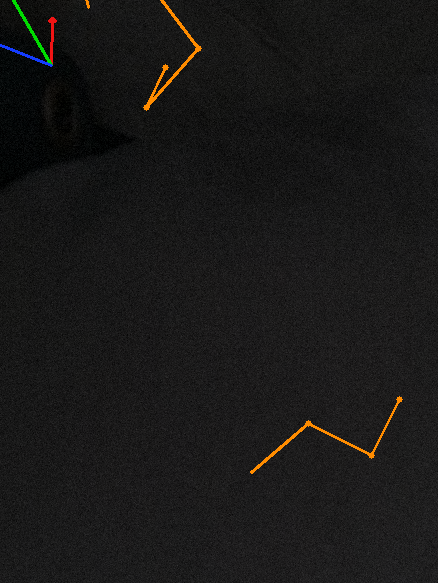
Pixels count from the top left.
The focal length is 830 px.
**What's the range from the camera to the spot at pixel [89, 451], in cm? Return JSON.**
{"answer_cm": 6.4}

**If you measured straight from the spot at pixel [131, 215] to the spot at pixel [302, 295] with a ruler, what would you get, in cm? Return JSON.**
{"answer_cm": 1.5}

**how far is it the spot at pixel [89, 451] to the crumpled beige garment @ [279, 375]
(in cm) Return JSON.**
{"answer_cm": 1.6}

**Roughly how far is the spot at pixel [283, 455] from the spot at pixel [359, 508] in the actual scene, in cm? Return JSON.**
{"answer_cm": 0.9}

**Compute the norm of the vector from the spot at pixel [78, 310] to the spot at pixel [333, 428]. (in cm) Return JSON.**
{"answer_cm": 2.3}

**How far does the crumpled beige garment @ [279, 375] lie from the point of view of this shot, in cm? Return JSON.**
{"answer_cm": 6.8}

